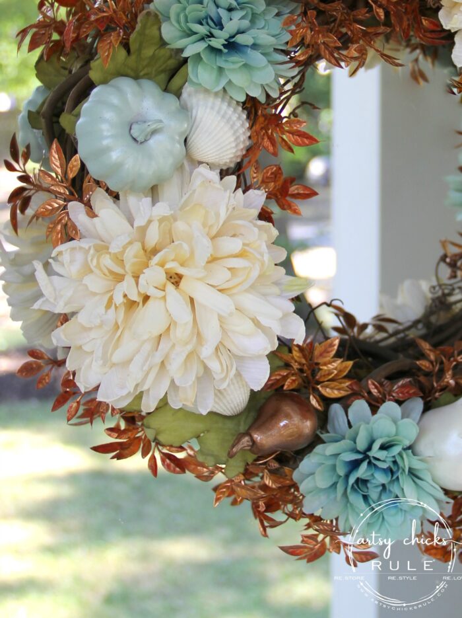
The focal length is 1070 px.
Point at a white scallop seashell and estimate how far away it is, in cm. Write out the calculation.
Location: (214, 127)
Endpoints: (198, 88), (231, 166)
Span in pixels = sqrt((231 - 198)^2 + (166 - 88)^2) = 85 px
Real span ≈ 5.3 cm
Distance from the camera = focal length * real span / span in pixels = 1070 * 5.3 / 85 = 66.7 cm
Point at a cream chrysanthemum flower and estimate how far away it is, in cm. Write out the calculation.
Location: (170, 293)
Endpoints: (53, 338), (283, 251)
Span in pixels = sqrt((283 - 53)^2 + (338 - 251)^2) = 246 px
Real span ≈ 14.7 cm
Distance from the camera = focal length * real span / span in pixels = 1070 * 14.7 / 246 = 63.9 cm
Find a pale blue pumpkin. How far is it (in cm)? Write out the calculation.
Location: (131, 134)
Endpoints: (115, 78), (148, 188)
Span in pixels = sqrt((148 - 115)^2 + (188 - 78)^2) = 115 px
Real span ≈ 6.9 cm
Distance from the camera = focal length * real span / span in pixels = 1070 * 6.9 / 115 = 64.2 cm
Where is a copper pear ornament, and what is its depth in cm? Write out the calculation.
Location: (278, 426)
Endpoints: (228, 453), (313, 408)
Span in pixels = sqrt((313 - 228)^2 + (453 - 408)^2) = 96 px
Real span ≈ 6.2 cm
Distance from the camera = focal length * real span / span in pixels = 1070 * 6.2 / 96 = 69.1 cm
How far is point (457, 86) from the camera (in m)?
0.708
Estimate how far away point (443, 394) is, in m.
0.737
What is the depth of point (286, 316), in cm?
66.5
